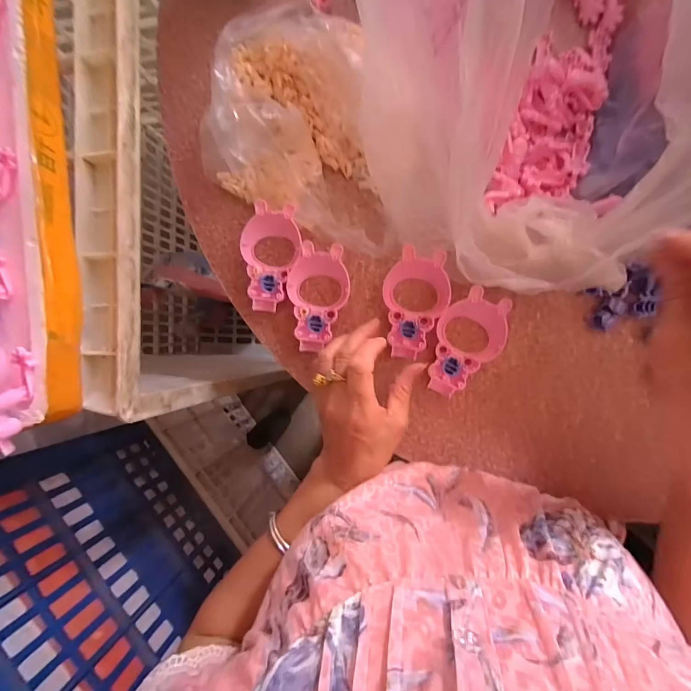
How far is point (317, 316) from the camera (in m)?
0.343
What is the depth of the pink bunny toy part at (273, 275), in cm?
35.7
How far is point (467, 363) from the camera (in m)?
0.327
